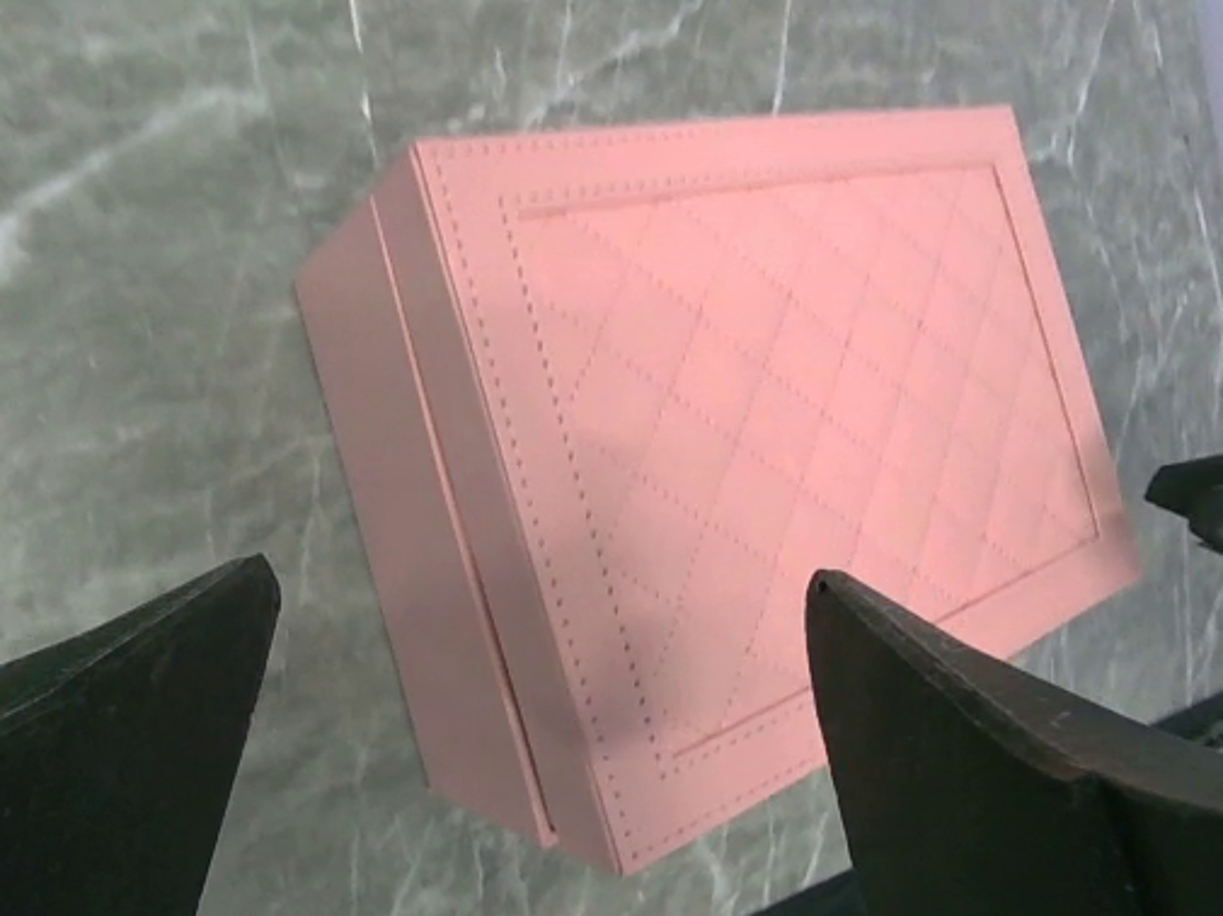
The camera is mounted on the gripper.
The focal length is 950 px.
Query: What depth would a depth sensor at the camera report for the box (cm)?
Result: 23.3 cm.
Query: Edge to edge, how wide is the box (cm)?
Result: 16.9 cm.
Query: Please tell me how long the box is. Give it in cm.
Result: 24.8 cm.
